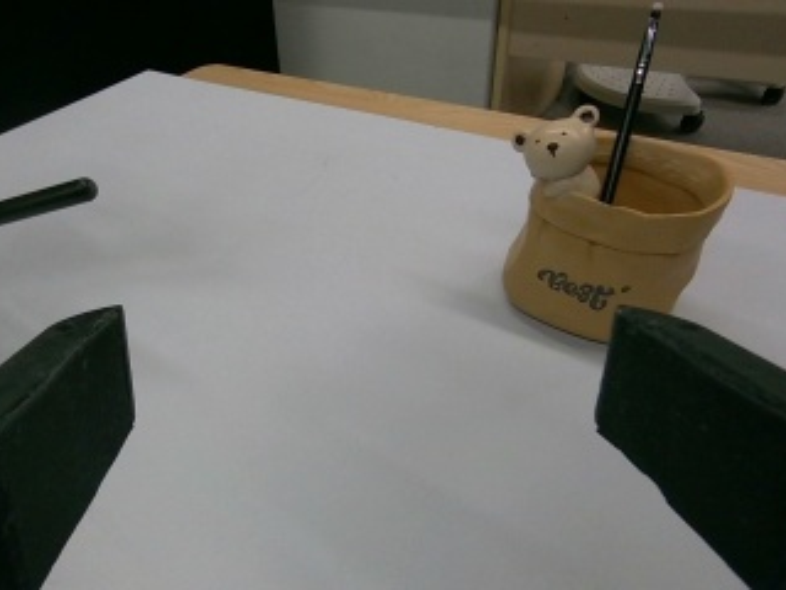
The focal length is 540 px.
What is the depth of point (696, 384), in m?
0.07
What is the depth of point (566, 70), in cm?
188.4
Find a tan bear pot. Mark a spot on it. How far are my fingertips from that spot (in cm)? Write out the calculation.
Where the fingertips would meet: at (358, 325), depth ≈ 11.2 cm
Tan bear pot: at (605, 256), depth ≈ 22.8 cm
Forward = object depth - fingertip depth = 22.8 - 11.2 = 11.6 cm
Right of the fingertips ≈ 11.5 cm
Down from the fingertips ≈ -2.3 cm
Total distance = √(forward² + right² + down²) = √(11.6² + 11.5² + (-2.3)²) = 16.5 cm
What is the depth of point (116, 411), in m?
0.09
